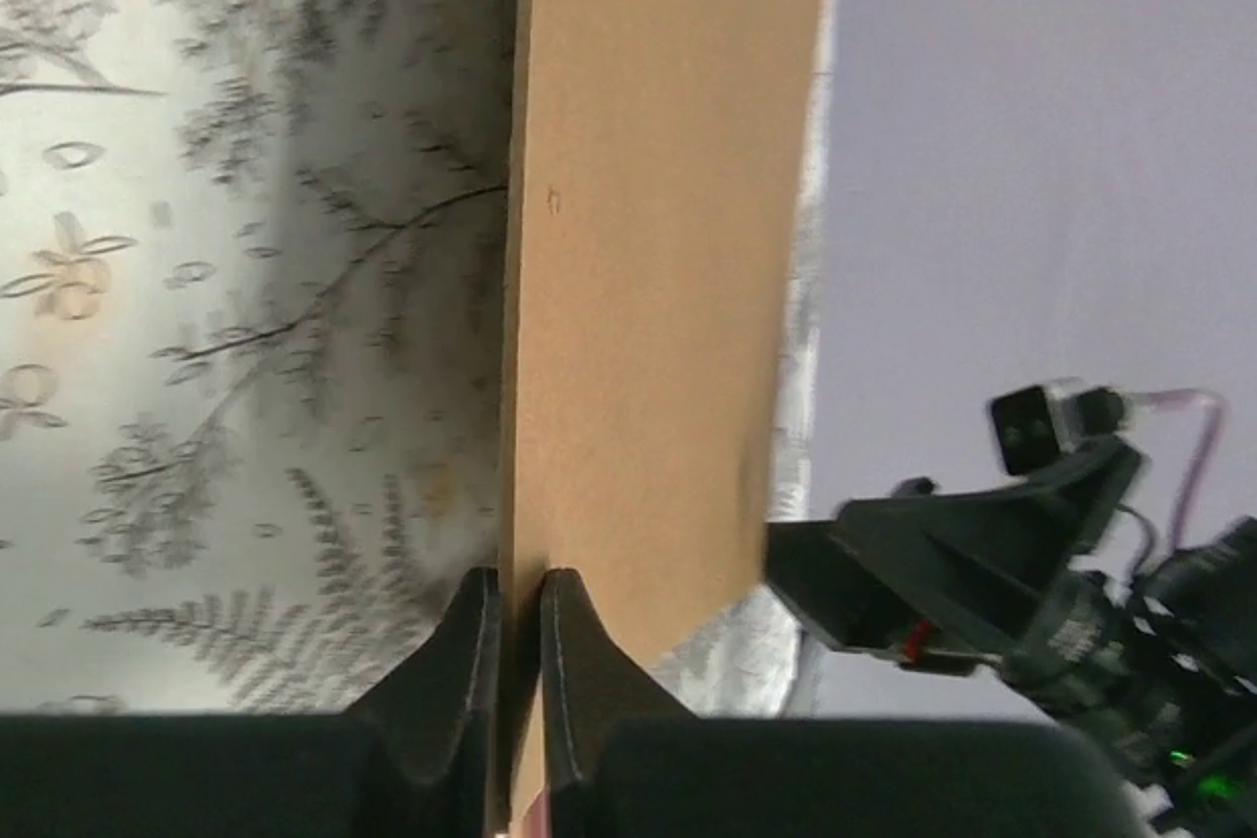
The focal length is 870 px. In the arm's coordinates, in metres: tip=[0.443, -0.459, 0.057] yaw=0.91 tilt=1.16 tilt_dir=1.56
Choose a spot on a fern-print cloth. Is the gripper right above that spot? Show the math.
Fern-print cloth: pixel (90, 209)
Going straight down, the gripper lands at: (334, 533)
Gap right in the picture ~ -0.044 m
Gap up in the picture ~ 0.060 m
Picture right, in the arm's axes = (cos(yaw), sin(yaw)) = (cos(0.91), sin(0.91)) = (0.614, 0.790)
Picture up, in the arm's axes = (-sin(yaw), cos(yaw)) = (-0.790, 0.614)
Move = gap right * picture right + gap up * picture up = -0.044 * (0.614, 0.790) + 0.060 * (-0.790, 0.614) = (-0.074, 0.002) m
New position = tip + move = (0.443, -0.459) + (-0.074, 0.002) = (0.369, -0.457) m
Distance to move = sqrt((-0.074)**2 + 0.002**2) = 0.074 m
Lined up (within 0.02 m)? 0.074 >= 0.02, so no
